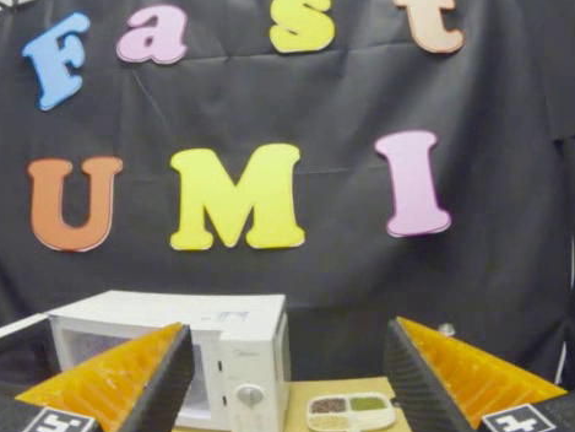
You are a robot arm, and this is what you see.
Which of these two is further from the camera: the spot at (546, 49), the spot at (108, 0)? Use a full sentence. Of the spot at (546, 49) and the spot at (108, 0), the one sitting further away is the spot at (108, 0).
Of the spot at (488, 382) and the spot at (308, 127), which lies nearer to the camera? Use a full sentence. Of the spot at (308, 127) and the spot at (488, 382), the one nearer the lens is the spot at (488, 382).
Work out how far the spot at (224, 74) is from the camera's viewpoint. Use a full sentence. Seen from the camera, the spot at (224, 74) lies at a depth of 101.1 cm.
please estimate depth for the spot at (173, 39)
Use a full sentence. The distance between the lens and the spot at (173, 39) is 100.3 cm.
